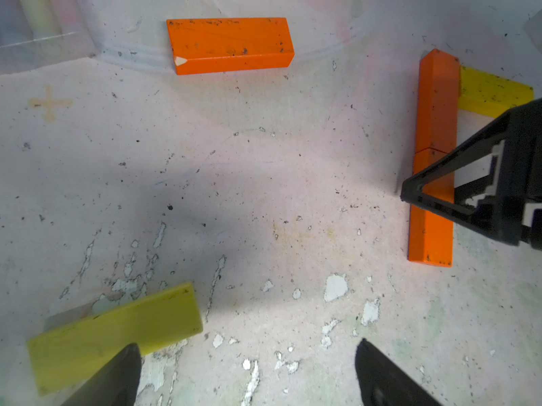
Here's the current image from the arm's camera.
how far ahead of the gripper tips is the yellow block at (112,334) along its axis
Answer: 2.4 centimeters
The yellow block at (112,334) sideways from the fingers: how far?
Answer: left 7.5 centimeters
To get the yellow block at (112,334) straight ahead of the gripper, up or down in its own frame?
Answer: down
